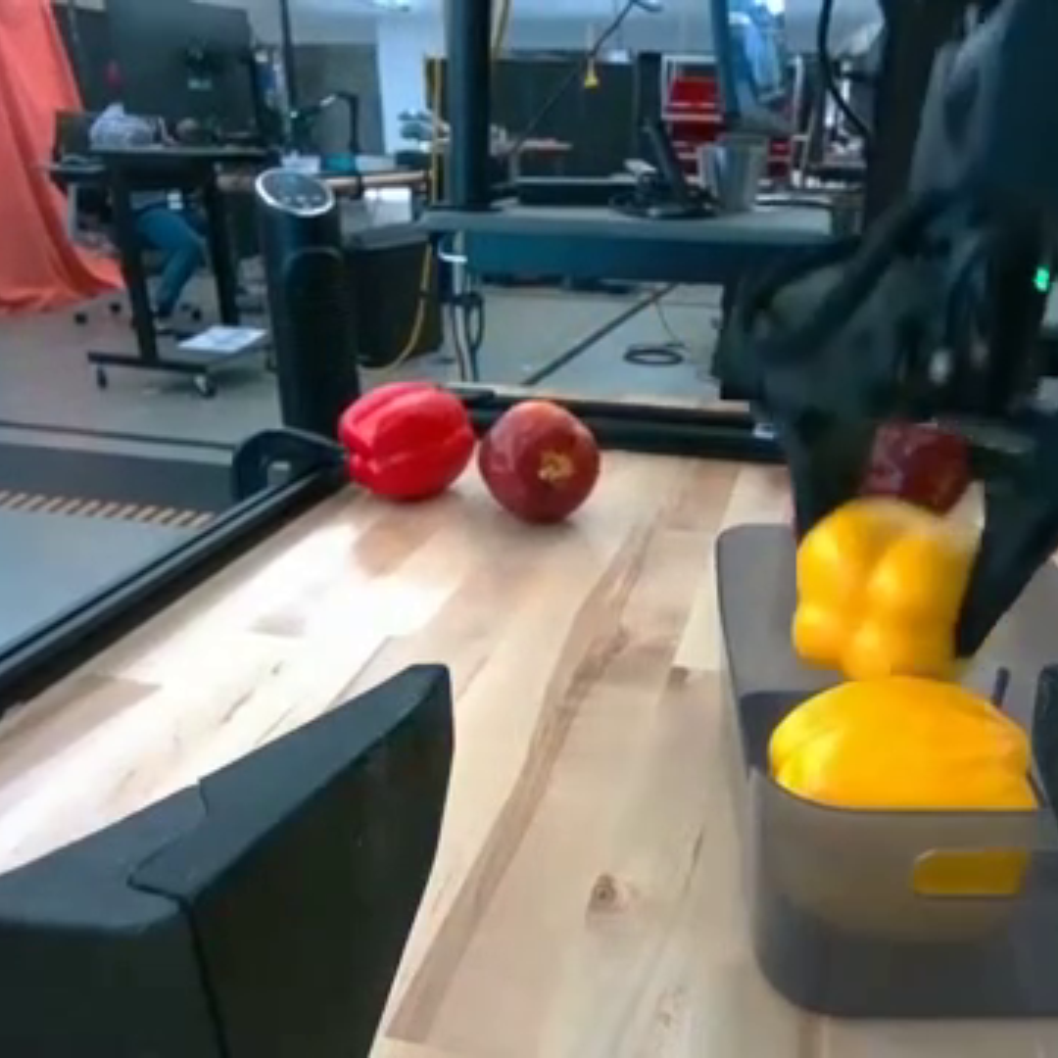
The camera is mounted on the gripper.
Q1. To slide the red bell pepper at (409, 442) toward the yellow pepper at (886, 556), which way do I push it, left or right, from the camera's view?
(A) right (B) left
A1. (A) right

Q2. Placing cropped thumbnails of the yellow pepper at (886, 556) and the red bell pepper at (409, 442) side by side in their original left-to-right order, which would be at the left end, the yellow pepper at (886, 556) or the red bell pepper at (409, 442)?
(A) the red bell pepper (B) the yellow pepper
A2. (A) the red bell pepper

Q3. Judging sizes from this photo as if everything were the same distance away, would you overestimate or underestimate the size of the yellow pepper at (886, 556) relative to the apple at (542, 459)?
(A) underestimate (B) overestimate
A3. (B) overestimate

